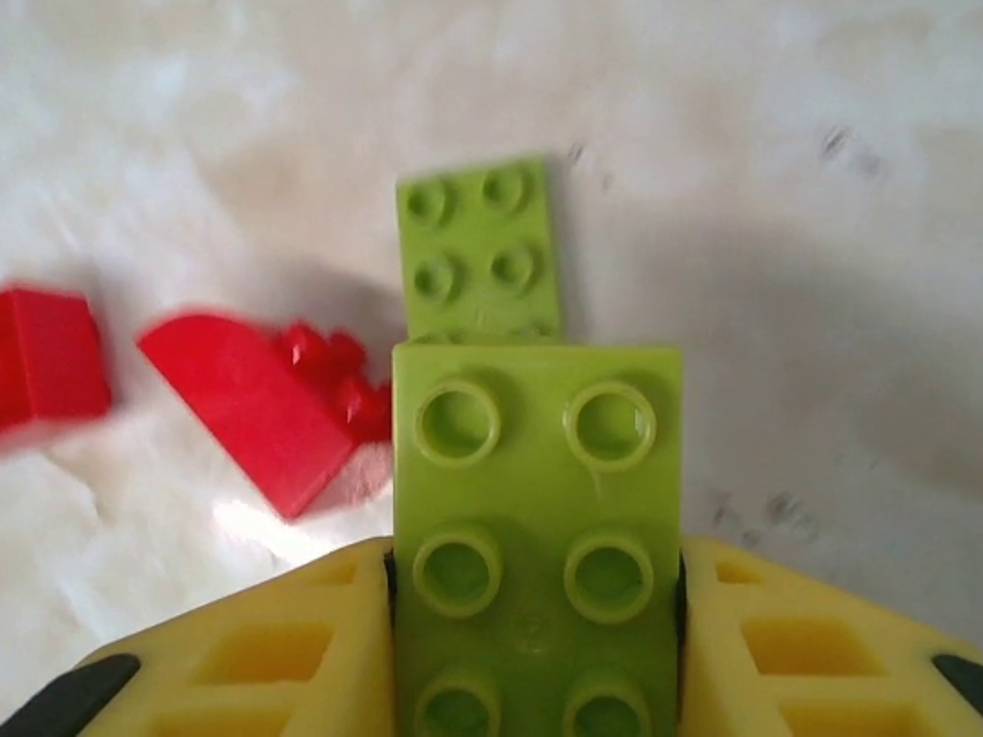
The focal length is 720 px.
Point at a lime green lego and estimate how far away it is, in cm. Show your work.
Location: (539, 463)
Edges: (395, 539), (679, 539)
Size in pixels = 679 - 395 = 284 px
Real size ≈ 3.1 cm
Depth = focal length * real size / size in pixels = 720 * 3.1 / 284 = 7.9 cm
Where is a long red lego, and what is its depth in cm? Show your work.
Location: (26, 346)
Edges: (4, 289), (32, 421)
Size in pixels = sqrt((32 - 4)^2 + (421 - 289)^2) = 135 px
Real size ≈ 2.9 cm
Depth = focal length * real size / size in pixels = 720 * 2.9 / 135 = 15.5 cm
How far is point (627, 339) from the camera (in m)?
0.15
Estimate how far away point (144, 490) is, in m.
0.17
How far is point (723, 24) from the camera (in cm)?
15.1
